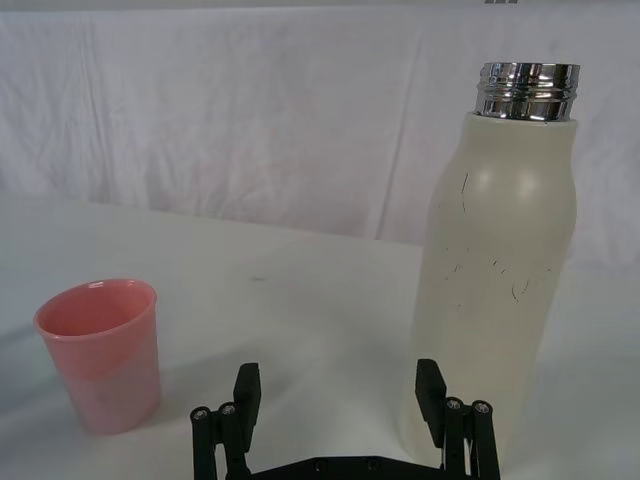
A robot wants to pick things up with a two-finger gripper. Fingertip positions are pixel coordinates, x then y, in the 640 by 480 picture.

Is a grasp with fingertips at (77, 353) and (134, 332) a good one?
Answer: No

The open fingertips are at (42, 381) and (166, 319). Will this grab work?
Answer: Yes

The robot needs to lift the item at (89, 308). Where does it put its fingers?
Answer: [[23, 368], [177, 323]]

